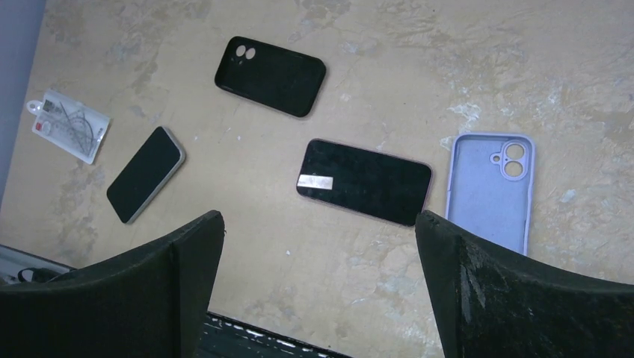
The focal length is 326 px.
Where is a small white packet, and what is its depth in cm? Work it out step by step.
Position in the image: (70, 125)
Edge pixels: (54, 143), (76, 100)
Size in pixels = √((76 - 54)² + (143 - 100)²) = 48 px
Actual size ≈ 8.2 cm
Depth = focal length · actual size / size in pixels = 326 · 8.2 / 48 = 55.7 cm
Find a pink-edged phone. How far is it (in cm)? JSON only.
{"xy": [374, 183], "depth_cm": 35.7}
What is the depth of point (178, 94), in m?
0.472
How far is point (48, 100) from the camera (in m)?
0.563
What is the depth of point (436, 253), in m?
0.123
